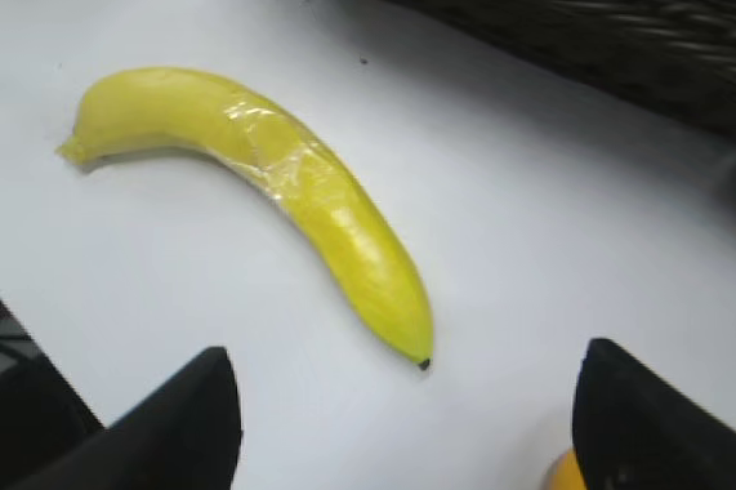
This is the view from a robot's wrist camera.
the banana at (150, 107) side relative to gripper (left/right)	left
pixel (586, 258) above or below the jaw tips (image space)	above
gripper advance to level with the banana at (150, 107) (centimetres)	16.1
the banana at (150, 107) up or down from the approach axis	up
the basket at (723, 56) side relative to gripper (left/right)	right
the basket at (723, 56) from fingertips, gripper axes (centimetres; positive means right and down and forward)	[10.1, -5.0, 10.7]
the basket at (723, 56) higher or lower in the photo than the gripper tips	higher
